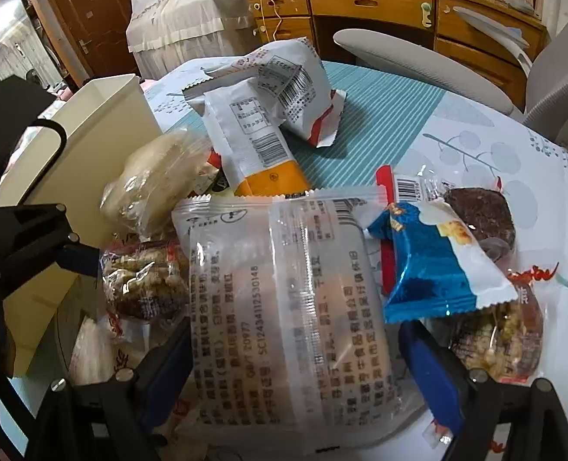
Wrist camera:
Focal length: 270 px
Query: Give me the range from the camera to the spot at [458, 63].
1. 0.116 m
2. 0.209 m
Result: 2
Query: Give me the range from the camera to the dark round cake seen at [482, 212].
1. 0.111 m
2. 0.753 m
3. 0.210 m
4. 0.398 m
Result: 1
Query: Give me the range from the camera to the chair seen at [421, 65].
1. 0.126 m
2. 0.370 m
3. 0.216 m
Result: 3
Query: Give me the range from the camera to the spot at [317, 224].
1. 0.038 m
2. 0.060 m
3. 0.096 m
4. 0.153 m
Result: 3
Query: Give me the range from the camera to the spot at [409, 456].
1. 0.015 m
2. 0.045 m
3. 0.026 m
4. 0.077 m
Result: 4
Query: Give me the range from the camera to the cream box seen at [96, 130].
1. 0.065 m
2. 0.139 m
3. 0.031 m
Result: 2
